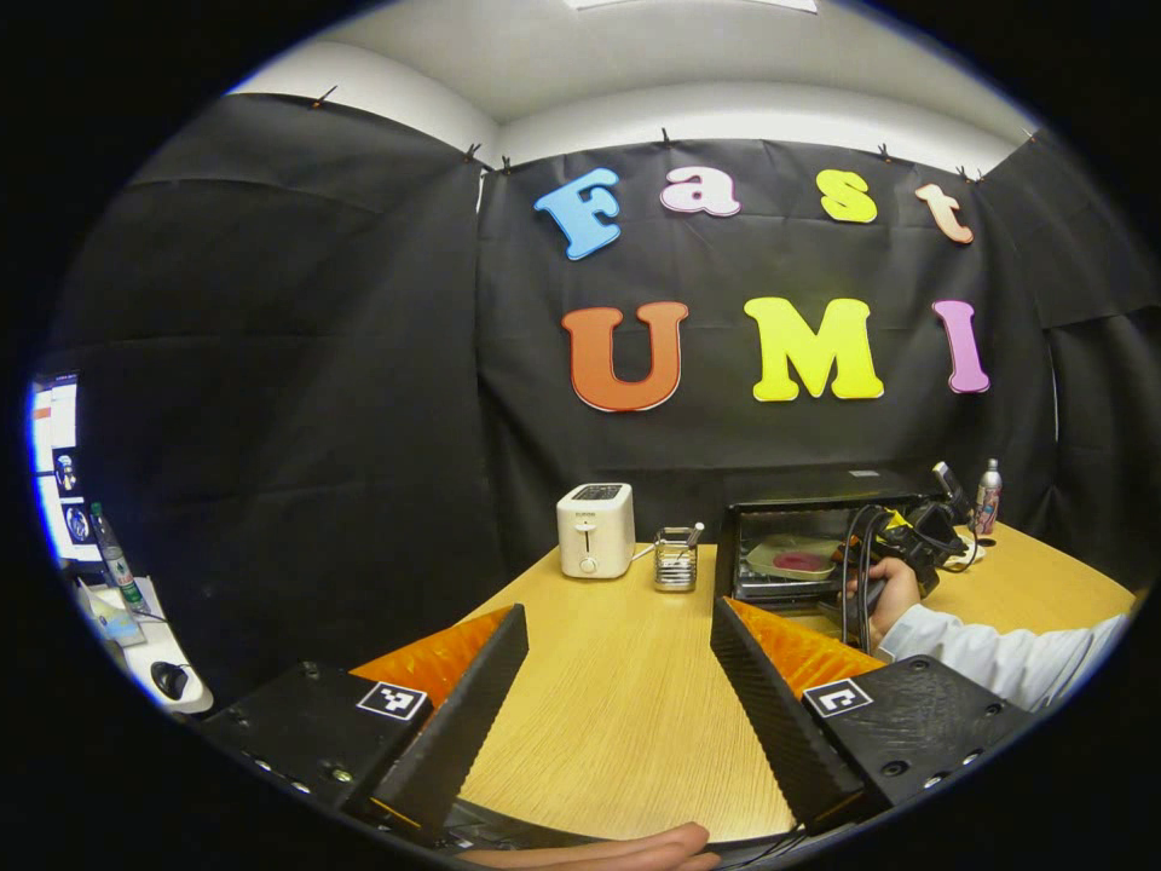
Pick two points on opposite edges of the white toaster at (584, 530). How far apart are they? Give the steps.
Real size: about 12.6 cm
Opposite edges: (558, 532), (633, 528)
Size in the image = sqrt((633 - 558)^2 + (532 - 528)^2) = 75 px
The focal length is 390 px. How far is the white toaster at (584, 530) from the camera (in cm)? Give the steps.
Depth = focal length * real size / size in the image = 390 * 12.6 / 75 = 65.5 cm
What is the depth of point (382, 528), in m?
0.67
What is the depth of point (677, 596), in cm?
55.5
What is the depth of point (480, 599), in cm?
87.4
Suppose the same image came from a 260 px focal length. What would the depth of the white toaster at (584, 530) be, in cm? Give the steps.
Depth = focal length * real size / size in the image = 260 * 12.6 / 75 = 43.7 cm
